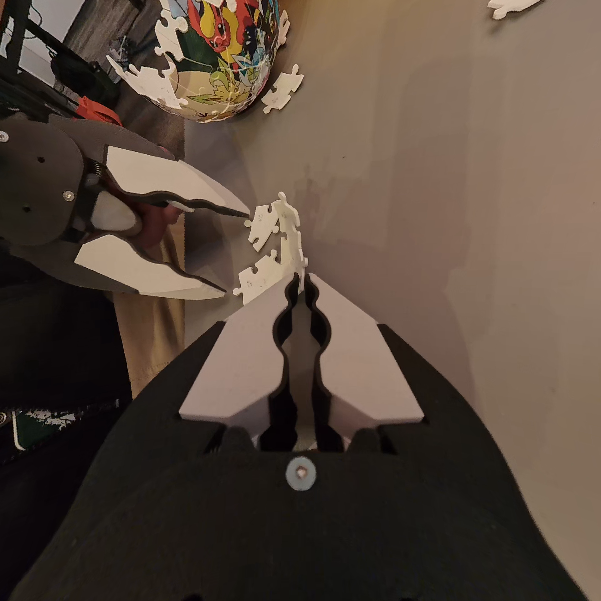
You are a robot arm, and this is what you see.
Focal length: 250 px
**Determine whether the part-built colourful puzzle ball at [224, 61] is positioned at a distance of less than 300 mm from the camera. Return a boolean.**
true

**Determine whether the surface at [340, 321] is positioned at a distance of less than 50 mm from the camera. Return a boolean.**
false

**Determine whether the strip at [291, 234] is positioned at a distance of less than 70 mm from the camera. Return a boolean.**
false

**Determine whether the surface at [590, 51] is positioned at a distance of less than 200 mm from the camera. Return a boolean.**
true

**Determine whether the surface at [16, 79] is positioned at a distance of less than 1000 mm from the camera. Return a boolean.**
false

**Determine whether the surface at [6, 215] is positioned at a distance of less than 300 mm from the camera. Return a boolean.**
true

